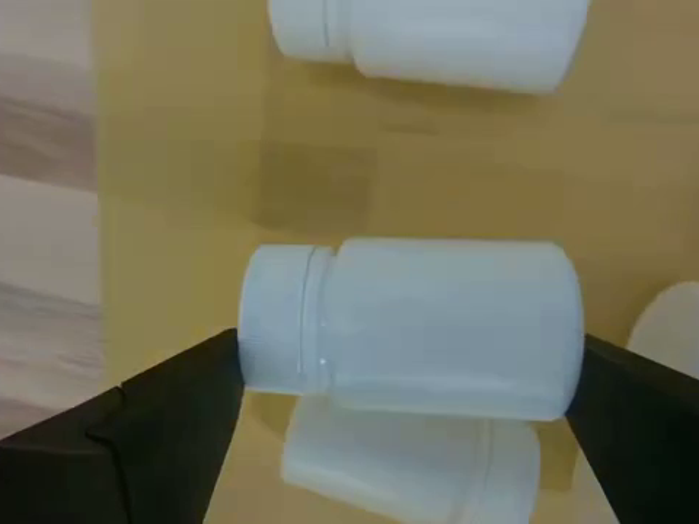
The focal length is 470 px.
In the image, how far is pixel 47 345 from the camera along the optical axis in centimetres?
19.4

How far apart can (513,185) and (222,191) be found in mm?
95

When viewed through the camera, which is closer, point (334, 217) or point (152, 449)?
point (152, 449)

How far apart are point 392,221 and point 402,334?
6.6 centimetres

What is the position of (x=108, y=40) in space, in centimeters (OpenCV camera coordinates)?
(-8.0, -7.4, 15.7)

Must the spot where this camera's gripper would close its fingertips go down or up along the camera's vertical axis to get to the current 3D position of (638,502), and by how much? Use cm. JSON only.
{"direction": "down", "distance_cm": 2.1}

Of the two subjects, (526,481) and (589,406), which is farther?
(526,481)

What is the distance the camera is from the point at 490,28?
0.332ft

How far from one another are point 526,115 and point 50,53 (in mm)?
159

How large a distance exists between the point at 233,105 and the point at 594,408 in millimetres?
132

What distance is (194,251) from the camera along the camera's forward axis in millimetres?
169

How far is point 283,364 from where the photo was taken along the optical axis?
0.316 ft

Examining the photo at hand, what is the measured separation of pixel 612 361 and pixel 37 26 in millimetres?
198

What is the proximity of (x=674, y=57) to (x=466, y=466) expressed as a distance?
0.124m

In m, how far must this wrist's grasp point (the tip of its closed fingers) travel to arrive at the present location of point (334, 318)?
0.023

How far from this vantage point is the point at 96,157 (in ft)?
0.552

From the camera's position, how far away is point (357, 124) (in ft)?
0.480

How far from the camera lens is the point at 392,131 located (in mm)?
145

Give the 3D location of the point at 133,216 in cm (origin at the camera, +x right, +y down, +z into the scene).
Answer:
(-7.8, -1.7, 17.1)

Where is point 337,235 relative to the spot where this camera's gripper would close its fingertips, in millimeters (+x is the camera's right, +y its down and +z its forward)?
(-16, -28, 48)

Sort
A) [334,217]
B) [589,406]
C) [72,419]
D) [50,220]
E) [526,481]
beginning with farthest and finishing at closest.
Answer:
1. [50,220]
2. [334,217]
3. [526,481]
4. [589,406]
5. [72,419]

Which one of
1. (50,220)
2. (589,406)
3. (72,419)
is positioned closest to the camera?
(72,419)

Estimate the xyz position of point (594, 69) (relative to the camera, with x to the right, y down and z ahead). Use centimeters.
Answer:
(6.8, -5.4, 13.0)

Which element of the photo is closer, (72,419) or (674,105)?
(72,419)

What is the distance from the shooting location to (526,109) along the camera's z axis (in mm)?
136

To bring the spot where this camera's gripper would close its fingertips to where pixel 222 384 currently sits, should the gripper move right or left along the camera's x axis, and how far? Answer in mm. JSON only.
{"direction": "left", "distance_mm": 36}

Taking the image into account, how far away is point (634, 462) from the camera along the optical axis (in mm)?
77
